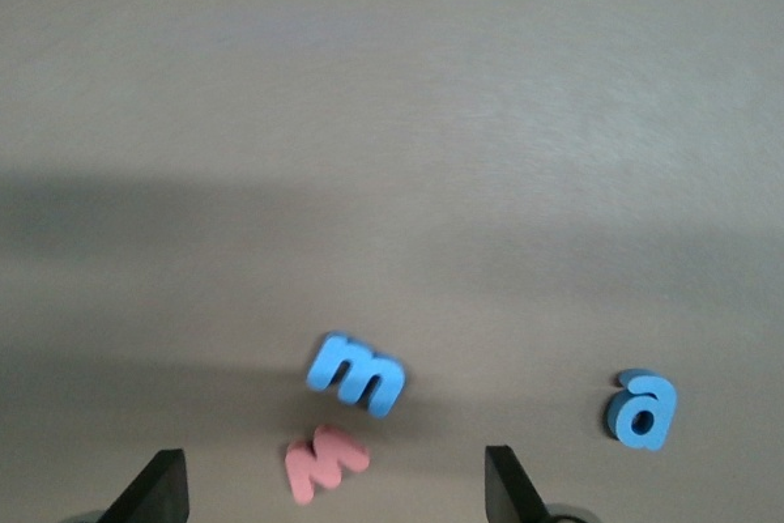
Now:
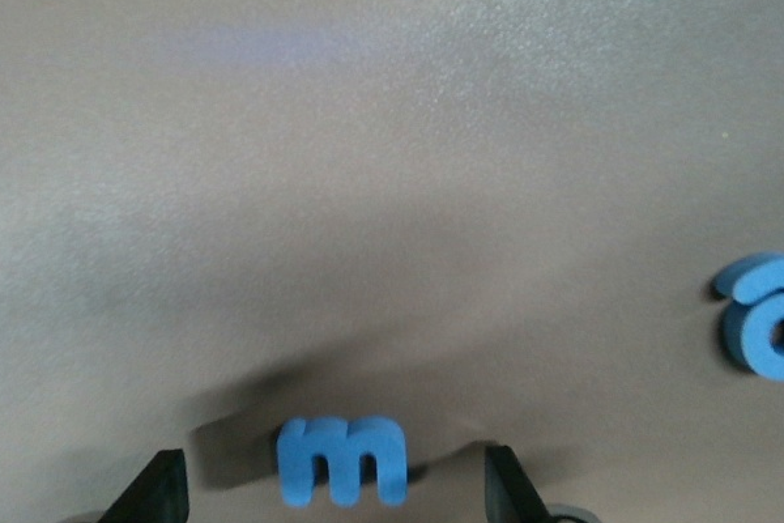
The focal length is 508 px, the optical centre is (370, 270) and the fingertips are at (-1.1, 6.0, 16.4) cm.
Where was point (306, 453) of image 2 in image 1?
[341, 356]
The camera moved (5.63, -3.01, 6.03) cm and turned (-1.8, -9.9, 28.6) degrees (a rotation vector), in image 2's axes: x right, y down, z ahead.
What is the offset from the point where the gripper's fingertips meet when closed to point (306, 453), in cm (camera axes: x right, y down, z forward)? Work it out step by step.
In image 1: (341, 356)
Lens distortion: small
Without the rotation = (341, 356) rotated by (1.8, 9.9, -28.6) degrees = (467, 323)
Disparity in x = 467 - 306 = 161 px
Pixels from centre = 467 - 370 = 97 px
Depth = (focal length · move right - pixels from centre · move ahead) / disparity = (508 · 5.63 - 97 · 6.03) / 161 = (2860.04 - 584.91) / 161 = 2275.13 / 161 = 14.1 cm
Right of the camera = (x - centre x) · depth / focal length = (306 - 370) · 14.1 / 508 = -1.8 cm
Down from the camera = (y - centre y) · depth / focal length = (453 - 270) · 14.1 / 508 = 5.1 cm
From the fingertips = (right, down, depth) - fingertips = (-1.8, 5.1, 14.1) - (-1.1, 6.0, 16.4) = (-0.7, -0.9, -2.3) cm
Between the fingers? maybe
